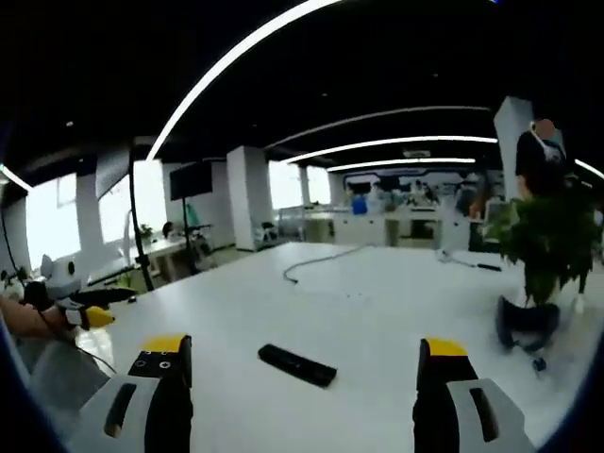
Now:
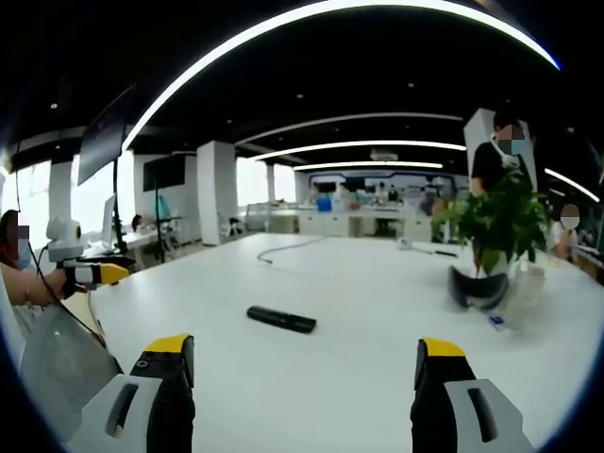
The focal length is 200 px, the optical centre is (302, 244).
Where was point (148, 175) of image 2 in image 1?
[175, 184]
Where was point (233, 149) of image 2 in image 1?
[263, 153]
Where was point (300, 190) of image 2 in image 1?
[335, 191]
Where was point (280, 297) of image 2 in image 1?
[301, 332]
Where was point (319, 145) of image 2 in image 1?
[349, 145]
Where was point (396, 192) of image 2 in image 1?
[431, 190]
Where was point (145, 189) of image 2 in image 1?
[173, 198]
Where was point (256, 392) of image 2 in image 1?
[253, 451]
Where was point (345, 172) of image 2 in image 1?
[379, 171]
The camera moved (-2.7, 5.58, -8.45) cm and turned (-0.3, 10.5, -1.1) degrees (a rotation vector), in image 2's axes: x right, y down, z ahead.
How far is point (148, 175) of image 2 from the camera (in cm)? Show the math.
In image 1: (175, 184)
Lens distortion: too large to triangulate
Estimated depth: about 153.4 cm
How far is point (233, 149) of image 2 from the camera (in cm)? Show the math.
In image 1: (263, 153)
Lens distortion: too large to triangulate
Estimated depth: about 399.6 cm
